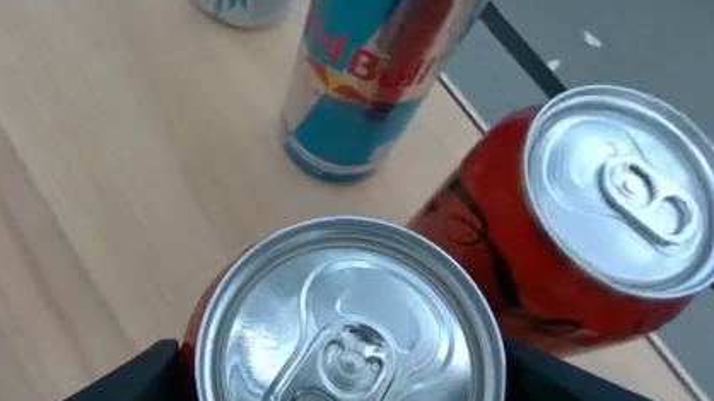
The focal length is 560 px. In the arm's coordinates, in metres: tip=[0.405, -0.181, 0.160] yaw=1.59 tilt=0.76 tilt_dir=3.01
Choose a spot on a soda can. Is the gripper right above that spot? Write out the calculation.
Soda can: pixel (344, 357)
Going straight down, the gripper lands at: (345, 360)
Error right in the picture ≈ -0.003 m
Error up in the picture ≈ -0.002 m
Picture right, in the arm's axes = (cos(yaw), sin(yaw)) = (cos(1.59), sin(1.59)) = (-0.019, 1.000)
Picture up, in the arm's axes = (-sin(yaw), cos(yaw)) = (-1.000, -0.019)
Move = error right × picture right + error up × picture up = -0.003 × (-0.019, 1.000) + (-0.002) × (-1.000, -0.019) = (0.002, -0.003) m
New position = tip + move = (0.405, -0.181) + (0.002, -0.003) = (0.407, -0.184) m
Distance to move = √(0.002² + (-0.003)²) = 0.004 m
Lined up (within 0.02 m)? 0.004 < 0.02, so yes
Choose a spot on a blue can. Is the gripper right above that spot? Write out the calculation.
Blue can: pixel (393, 9)
Going straight down, the gripper lands at: (345, 360)
Error right in the picture ≈ 0.019 m
Error up in the picture ≈ 0.103 m
Picture right, in the arm's axes = (cos(yaw), sin(yaw)) = (cos(1.59), sin(1.59)) = (-0.019, 1.000)
Picture up, in the arm's axes = (-sin(yaw), cos(yaw)) = (-1.000, -0.019)
Move = error right × picture right + error up × picture up = 0.019 × (-0.019, 1.000) + 0.103 × (-1.000, -0.019) = (-0.103, 0.017) m
New position = tip + move = (0.405, -0.181) + (-0.103, 0.017) = (0.302, -0.164) m
Distance to move = √((-0.103)² + 0.017²) = 0.104 m
Lined up (within 0.02 m)? 0.104 ≥ 0.02, so no
